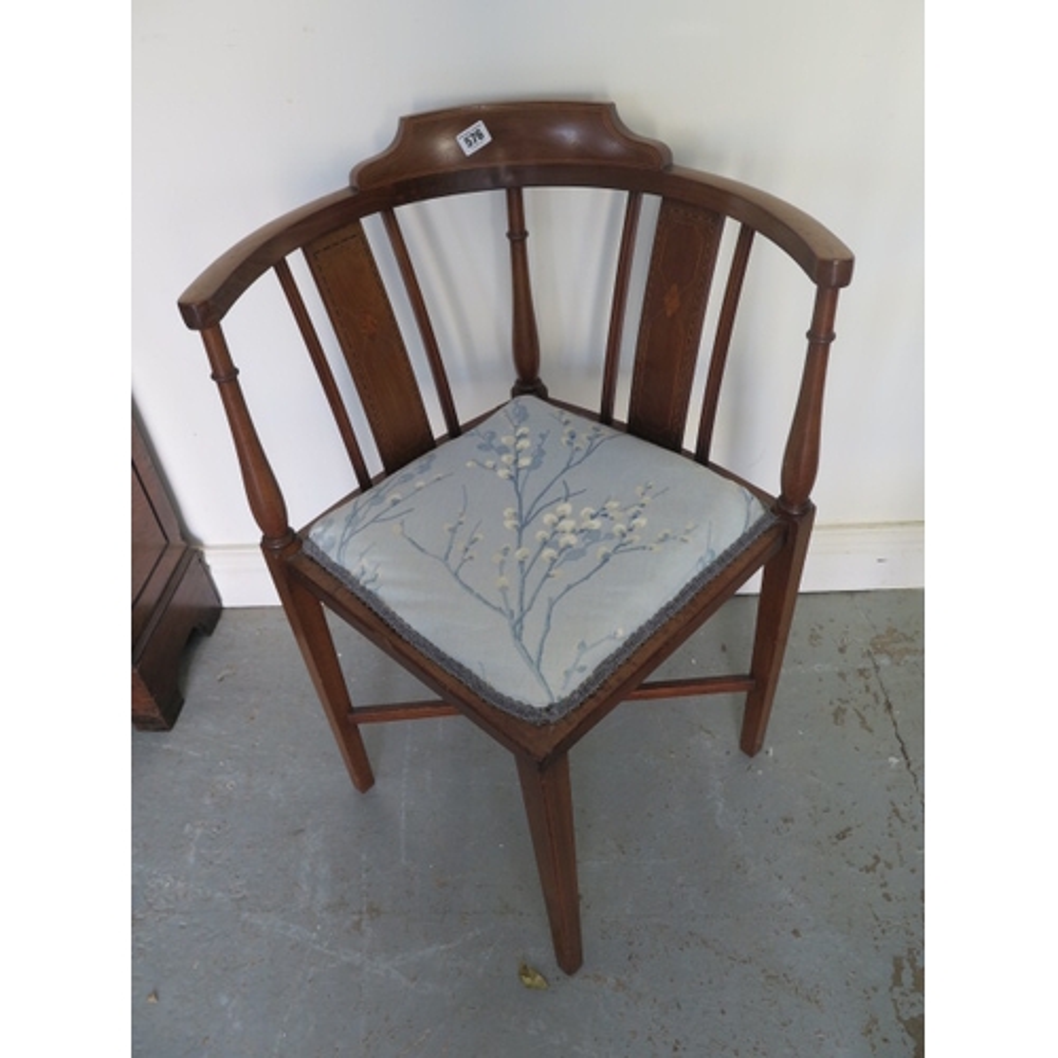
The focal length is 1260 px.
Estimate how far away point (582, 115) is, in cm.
139.0
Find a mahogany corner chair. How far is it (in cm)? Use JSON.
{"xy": [530, 477], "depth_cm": 139.9}
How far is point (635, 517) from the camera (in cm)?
134.0
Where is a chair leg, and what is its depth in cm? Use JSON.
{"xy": [773, 631], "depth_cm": 149.5}
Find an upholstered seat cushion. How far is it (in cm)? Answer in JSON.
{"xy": [536, 551], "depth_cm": 131.5}
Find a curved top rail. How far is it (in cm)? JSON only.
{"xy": [511, 166], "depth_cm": 142.3}
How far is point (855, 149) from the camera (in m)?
1.463
